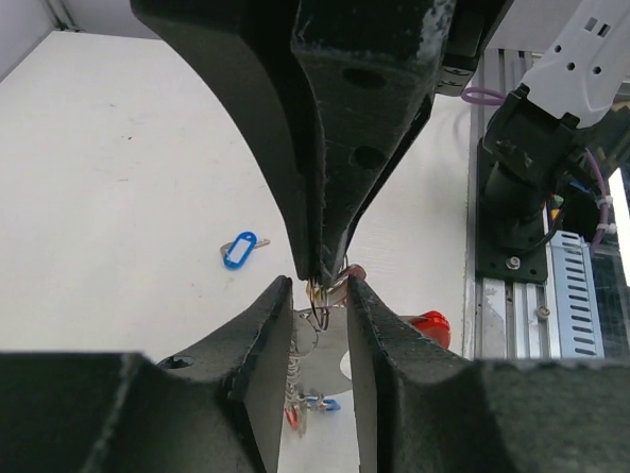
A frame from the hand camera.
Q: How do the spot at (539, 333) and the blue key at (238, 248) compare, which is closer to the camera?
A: the spot at (539, 333)
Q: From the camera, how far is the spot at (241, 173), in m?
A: about 0.512 meters
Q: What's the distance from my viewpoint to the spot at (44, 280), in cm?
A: about 44.3 centimeters
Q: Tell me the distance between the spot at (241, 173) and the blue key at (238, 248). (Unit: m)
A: about 0.109 meters
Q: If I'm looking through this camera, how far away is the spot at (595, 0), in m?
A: about 0.291 meters
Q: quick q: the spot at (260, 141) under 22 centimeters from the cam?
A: yes
